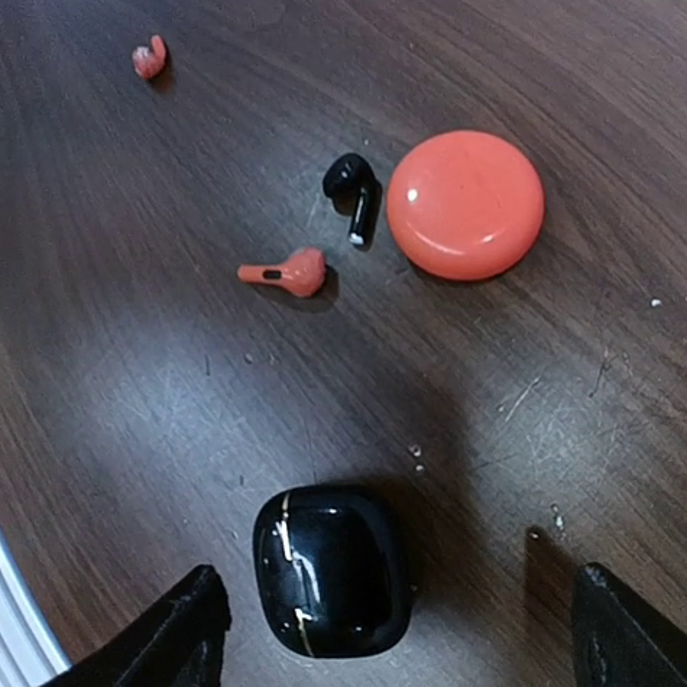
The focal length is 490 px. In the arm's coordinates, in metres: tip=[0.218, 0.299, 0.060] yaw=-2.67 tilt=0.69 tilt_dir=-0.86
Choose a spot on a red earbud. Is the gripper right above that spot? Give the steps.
Red earbud: pixel (301, 274)
Going straight down, the gripper lands at: (429, 556)
Error right in the picture ≈ -0.036 m
Error up in the picture ≈ 0.088 m
Picture right, in the arm's axes = (cos(yaw), sin(yaw)) = (cos(-2.67), sin(-2.67)) = (-0.891, -0.454)
Picture up, in the arm's axes = (-sin(yaw), cos(yaw)) = (0.454, -0.891)
Move = error right · picture right + error up · picture up = -0.036 · (-0.891, -0.454) + 0.088 · (0.454, -0.891) = (0.072, -0.062) m
Target = tip + move = (0.218, 0.299) + (0.072, -0.062) = (0.290, 0.237) m
Length of the move = √(0.072² + (-0.062)²) = 0.095 m
Lined up (within 0.02 m)? 0.095 ≥ 0.02, so no
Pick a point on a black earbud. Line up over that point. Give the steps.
Black earbud: pixel (349, 180)
Going straight down, the gripper lands at: (429, 556)
Error right in the picture ≈ -0.021 m
Error up in the picture ≈ 0.122 m
Picture right, in the arm's axes = (cos(yaw), sin(yaw)) = (cos(-2.67), sin(-2.67)) = (-0.891, -0.454)
Picture up, in the arm's axes = (-sin(yaw), cos(yaw)) = (0.454, -0.891)
Move = error right · picture right + error up · picture up = -0.021 · (-0.891, -0.454) + 0.122 · (0.454, -0.891) = (0.074, -0.099) m
Target = tip + move = (0.218, 0.299) + (0.074, -0.099) = (0.292, 0.200) m
Length of the move = √(0.074² + (-0.099)²) = 0.124 m
Lined up already (within 0.02 m)? 0.124 ≥ 0.02, so no
